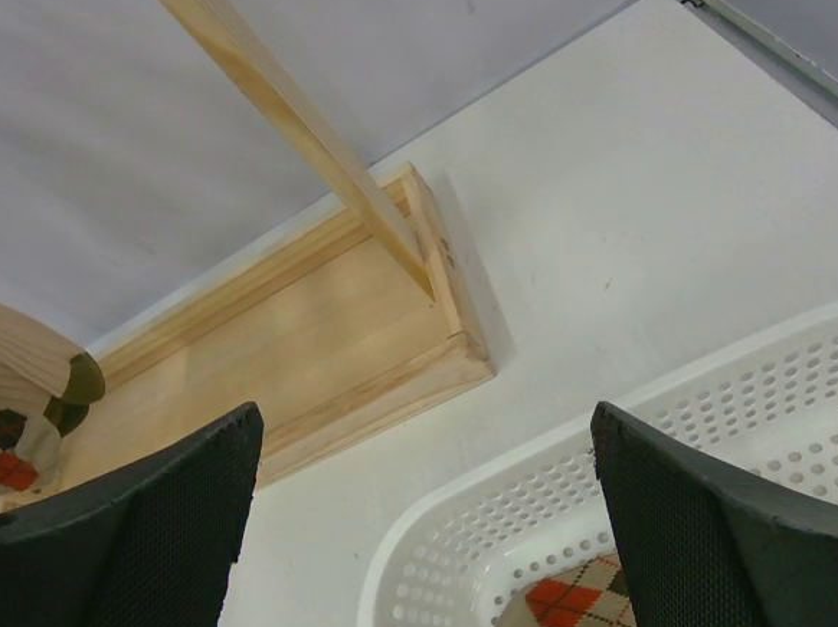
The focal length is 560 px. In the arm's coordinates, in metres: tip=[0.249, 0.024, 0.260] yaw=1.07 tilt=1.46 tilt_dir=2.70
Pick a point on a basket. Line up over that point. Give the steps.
Basket: pixel (794, 403)
Spot straight below the gripper: (627, 572)
Gap right in the image ≈ 0.113 m
Gap up in the image ≈ 0.074 m
Image right, in the arm's axes = (cos(yaw), sin(yaw)) = (cos(1.07), sin(1.07)) = (0.480, 0.877)
Image up, in the arm's axes = (-sin(yaw), cos(yaw)) = (-0.877, 0.480)
Move = gap right × image right + gap up × image up = 0.113 × (0.480, 0.877) + 0.074 × (-0.877, 0.480) = (-0.011, 0.135) m
Target = tip + move = (0.249, 0.024) + (-0.011, 0.135) = (0.238, 0.159) m
Length of the move = √((-0.011)² + 0.135²) = 0.135 m
Already lined up (within 0.02 m)? 0.135 ≥ 0.02, so no
